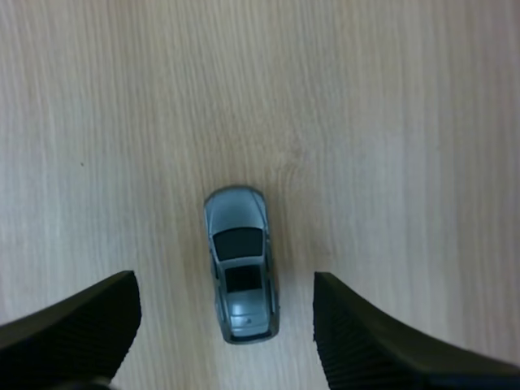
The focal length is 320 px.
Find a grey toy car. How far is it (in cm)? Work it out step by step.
Pixel: (237, 227)
Endpoints: (233, 187), (251, 342)
Span in the image = √((251 − 233)² + (342 − 187)²) = 156 px
True span ≈ 6.4 cm
Distance = focal length × true span / span in the image = 320 × 6.4 / 156 = 13.1 cm
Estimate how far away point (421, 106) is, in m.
0.138
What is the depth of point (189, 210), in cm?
14.3
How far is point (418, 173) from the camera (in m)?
0.140
